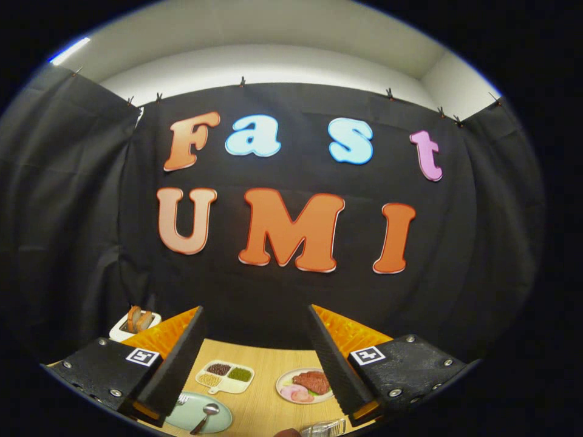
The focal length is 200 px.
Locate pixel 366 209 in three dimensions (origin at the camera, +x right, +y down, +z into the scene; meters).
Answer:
(0.279, -0.041, 0.702)

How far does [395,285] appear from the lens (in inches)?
27.20

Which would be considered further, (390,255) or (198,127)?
(198,127)

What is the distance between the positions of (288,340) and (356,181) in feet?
2.551

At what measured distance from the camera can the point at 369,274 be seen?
0.695 meters

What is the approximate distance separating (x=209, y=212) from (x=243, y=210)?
0.470 feet

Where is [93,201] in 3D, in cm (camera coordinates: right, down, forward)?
(-88.0, -10.7, 55.7)

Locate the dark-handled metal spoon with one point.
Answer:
[209, 411]

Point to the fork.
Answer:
(181,399)

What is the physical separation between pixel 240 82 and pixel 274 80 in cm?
19.0

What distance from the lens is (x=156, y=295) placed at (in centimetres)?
74.7

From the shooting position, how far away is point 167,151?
75.5cm

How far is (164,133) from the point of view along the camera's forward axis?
76.3 centimetres

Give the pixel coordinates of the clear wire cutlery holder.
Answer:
(324, 429)

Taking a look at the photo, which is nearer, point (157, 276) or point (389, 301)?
point (389, 301)

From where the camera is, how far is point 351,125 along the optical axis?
2.371 feet

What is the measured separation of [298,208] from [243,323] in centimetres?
57.8

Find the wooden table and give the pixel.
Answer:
(266, 400)

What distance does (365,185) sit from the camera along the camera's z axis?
0.706 m

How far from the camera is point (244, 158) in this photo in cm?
73.1
